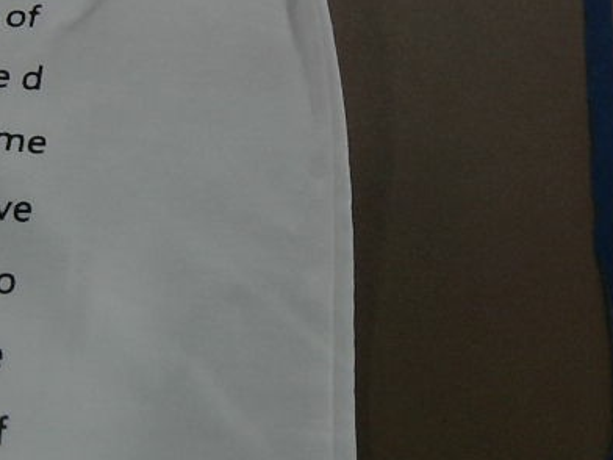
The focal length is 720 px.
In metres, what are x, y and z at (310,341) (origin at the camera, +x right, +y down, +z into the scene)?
(0.001, 0.034, 0.228)

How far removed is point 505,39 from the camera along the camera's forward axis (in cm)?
25.0

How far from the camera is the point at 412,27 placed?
0.814ft

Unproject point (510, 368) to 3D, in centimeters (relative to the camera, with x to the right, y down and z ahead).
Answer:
(6.2, 4.2, 23.3)

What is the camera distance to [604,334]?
237 mm

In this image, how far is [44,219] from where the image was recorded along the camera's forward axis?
0.742 ft

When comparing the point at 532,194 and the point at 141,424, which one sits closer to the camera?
the point at 141,424

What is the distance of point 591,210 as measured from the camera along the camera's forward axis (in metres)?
0.243

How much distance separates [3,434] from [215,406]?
0.211 ft

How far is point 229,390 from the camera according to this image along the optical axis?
22.4 cm

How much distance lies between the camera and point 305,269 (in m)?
0.231

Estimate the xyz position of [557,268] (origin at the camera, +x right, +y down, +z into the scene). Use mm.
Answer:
(79, 12, 239)

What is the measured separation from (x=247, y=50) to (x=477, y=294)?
0.109 m

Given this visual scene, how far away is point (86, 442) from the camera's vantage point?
0.219 metres

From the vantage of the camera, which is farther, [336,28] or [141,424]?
[336,28]

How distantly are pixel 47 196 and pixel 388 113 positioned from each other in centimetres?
11.6

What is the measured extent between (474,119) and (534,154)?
22mm

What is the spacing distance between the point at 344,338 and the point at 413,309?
24 millimetres

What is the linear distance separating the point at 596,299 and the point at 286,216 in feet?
0.328

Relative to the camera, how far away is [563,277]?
23.9cm
